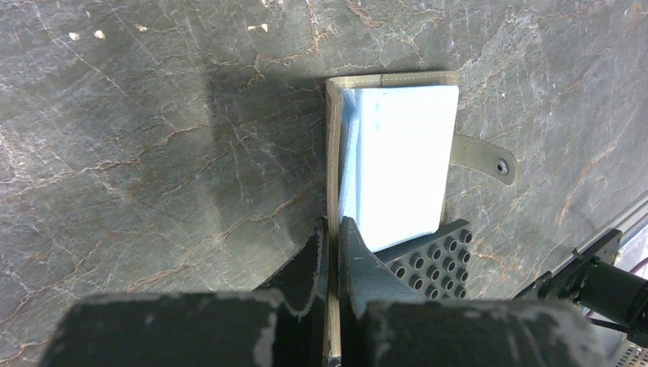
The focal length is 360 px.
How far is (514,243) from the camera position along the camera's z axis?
0.34 meters

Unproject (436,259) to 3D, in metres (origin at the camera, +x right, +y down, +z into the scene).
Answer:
(0.074, 0.050, 0.236)

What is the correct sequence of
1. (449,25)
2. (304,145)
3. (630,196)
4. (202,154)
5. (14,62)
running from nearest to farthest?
1. (14,62)
2. (202,154)
3. (304,145)
4. (449,25)
5. (630,196)

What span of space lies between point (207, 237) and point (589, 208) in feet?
1.46

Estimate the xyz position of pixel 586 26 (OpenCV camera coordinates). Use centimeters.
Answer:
(22.4, -13.4, 29.2)

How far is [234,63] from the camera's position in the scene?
0.15m

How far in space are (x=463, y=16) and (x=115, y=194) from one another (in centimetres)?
20.8

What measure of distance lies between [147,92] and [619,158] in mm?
515

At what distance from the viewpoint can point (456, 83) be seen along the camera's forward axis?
0.743 feet

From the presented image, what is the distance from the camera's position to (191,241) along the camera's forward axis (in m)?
0.17

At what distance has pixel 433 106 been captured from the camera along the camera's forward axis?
195 millimetres

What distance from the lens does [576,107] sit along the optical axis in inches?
12.77

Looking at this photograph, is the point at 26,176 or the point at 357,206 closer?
the point at 26,176

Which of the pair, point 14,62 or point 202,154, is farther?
point 202,154

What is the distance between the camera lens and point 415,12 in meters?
0.19

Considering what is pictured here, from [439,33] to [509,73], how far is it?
8.3 cm

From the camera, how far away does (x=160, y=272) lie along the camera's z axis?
162 millimetres

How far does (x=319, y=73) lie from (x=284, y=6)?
3.4 cm

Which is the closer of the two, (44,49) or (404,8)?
(44,49)

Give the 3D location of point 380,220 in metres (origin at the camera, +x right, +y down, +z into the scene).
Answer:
(0.033, 0.021, 0.207)

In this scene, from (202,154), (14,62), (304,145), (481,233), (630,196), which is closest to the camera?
(14,62)

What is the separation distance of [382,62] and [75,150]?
14.5 centimetres

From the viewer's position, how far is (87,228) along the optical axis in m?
0.14
